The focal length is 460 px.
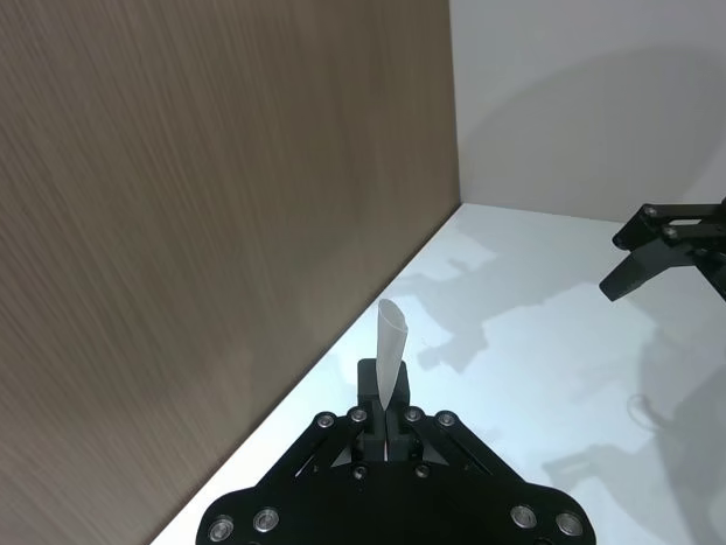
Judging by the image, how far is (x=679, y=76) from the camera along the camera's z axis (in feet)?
1.79

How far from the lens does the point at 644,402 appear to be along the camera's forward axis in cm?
42.3

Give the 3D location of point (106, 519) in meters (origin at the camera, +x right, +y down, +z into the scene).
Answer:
(-0.196, 0.189, 0.348)

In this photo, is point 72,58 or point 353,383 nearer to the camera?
point 72,58

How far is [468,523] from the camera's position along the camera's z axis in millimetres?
125

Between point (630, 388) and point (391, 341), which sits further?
point (630, 388)

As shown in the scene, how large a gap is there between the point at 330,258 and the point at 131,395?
250 mm

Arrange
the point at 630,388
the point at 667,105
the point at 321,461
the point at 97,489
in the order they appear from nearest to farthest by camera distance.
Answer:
1. the point at 321,461
2. the point at 97,489
3. the point at 630,388
4. the point at 667,105

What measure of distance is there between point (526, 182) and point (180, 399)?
0.59 metres

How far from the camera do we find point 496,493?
0.13m

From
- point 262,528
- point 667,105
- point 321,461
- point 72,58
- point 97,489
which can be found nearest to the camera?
point 262,528

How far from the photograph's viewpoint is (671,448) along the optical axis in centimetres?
38.2

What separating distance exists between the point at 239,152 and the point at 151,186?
8.5cm

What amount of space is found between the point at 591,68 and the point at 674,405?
0.42m

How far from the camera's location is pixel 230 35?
352 mm

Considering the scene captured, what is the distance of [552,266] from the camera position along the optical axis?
2.041 feet

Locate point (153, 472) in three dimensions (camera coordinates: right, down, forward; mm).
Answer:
(-173, 165, 375)

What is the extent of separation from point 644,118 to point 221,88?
534 millimetres

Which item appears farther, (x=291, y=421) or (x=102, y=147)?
(x=291, y=421)

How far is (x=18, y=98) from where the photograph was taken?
0.818ft

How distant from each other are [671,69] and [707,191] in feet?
0.56

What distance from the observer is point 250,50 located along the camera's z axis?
14.60 inches

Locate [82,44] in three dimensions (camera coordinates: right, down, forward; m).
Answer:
(-0.166, -0.135, 0.270)
